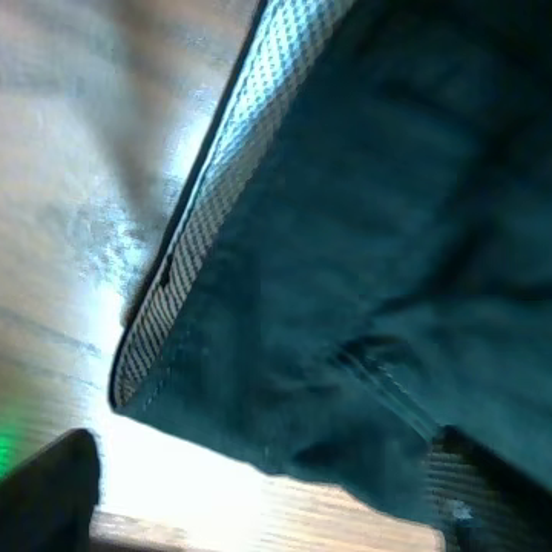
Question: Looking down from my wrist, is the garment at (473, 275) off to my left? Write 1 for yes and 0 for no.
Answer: 0

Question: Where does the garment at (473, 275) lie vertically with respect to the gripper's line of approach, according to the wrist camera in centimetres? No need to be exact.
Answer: In the wrist camera image, the vertical offset of the garment at (473, 275) from the gripper's pointing line is 2 cm up.

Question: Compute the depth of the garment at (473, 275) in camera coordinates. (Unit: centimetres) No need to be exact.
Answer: The depth at the garment at (473, 275) is 12 cm.

